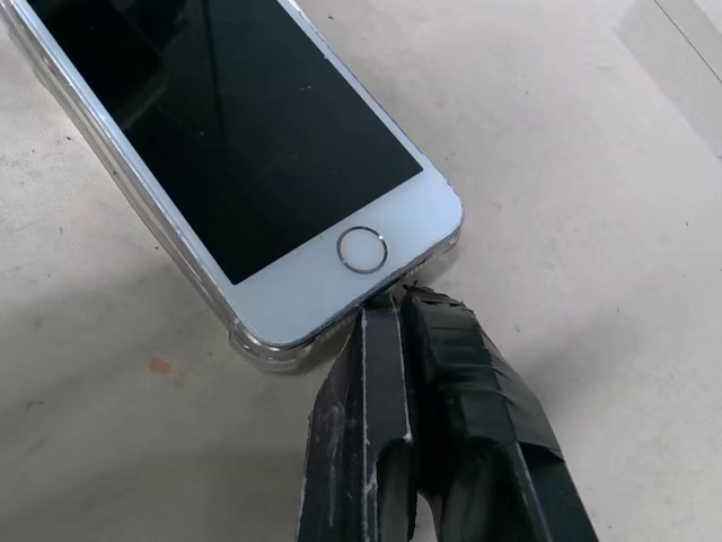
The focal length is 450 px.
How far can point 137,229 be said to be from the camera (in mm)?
94

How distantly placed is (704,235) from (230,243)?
0.146m

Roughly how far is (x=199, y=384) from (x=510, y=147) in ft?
0.346

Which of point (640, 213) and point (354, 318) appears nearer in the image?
point (354, 318)

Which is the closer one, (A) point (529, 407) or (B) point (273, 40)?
(A) point (529, 407)

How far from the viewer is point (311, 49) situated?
0.352 ft

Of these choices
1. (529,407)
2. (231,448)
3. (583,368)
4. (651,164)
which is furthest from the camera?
(651,164)

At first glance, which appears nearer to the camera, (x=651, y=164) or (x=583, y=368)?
(x=583, y=368)

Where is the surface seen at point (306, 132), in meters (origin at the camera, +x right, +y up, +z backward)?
(-0.011, 0.030, -0.097)

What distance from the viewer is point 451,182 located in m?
0.121

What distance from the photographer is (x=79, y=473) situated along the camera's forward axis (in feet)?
0.254

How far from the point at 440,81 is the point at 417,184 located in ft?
0.161

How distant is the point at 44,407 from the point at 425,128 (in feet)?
0.359

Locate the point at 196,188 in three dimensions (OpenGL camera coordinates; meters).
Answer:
(-0.031, 0.016, -0.086)

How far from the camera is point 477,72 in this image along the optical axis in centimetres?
13.7

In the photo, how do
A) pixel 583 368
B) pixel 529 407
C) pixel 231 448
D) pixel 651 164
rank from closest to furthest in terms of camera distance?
pixel 529 407 → pixel 231 448 → pixel 583 368 → pixel 651 164

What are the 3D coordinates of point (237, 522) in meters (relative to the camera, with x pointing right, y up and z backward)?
(-0.021, -0.046, -0.080)

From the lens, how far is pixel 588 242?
0.126 meters

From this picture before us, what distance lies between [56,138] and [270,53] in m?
0.051

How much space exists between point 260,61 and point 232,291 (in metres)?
0.054

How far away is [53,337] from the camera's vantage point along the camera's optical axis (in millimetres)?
84

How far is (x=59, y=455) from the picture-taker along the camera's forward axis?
0.078m

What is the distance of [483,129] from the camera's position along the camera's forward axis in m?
0.130
